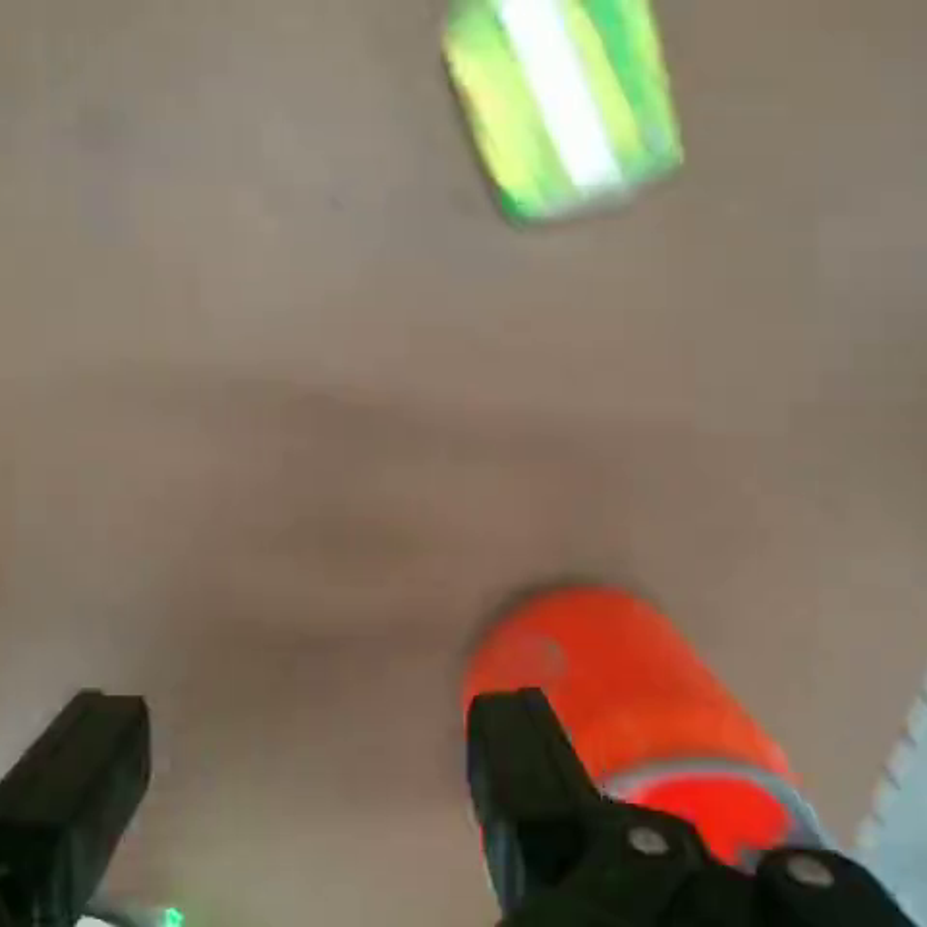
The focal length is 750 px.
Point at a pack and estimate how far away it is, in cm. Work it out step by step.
Pixel: (562, 107)
Edges: (466, 119), (666, 76)
Span in pixels = √((666 - 466)² + (119 - 76)²) = 205 px
Physical span ≈ 11.9 cm
Distance from the camera = focal length · physical span / span in pixels = 750 · 11.9 / 205 = 43.5 cm
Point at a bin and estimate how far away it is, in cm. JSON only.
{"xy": [630, 717], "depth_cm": 41.2}
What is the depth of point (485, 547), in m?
0.564
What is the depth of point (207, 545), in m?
0.558
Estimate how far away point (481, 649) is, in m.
0.563
